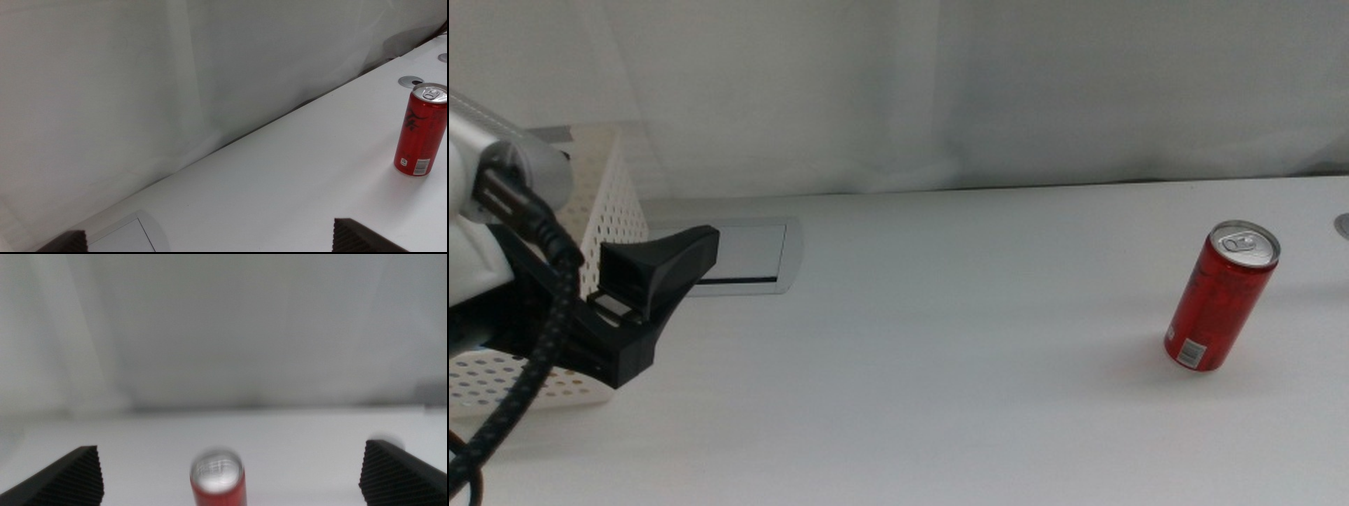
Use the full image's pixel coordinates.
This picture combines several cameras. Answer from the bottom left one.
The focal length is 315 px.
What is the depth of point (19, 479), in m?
0.515
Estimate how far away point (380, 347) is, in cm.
56.5
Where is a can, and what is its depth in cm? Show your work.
Location: (218, 481)
Opposite edges: (190, 476), (244, 476)
Span in the image = 244 − 190 = 54 px
Actual span ≈ 5.5 cm
Depth = focal length × actual span / span in the image = 315 × 5.5 / 54 = 32.1 cm
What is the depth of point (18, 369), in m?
0.597
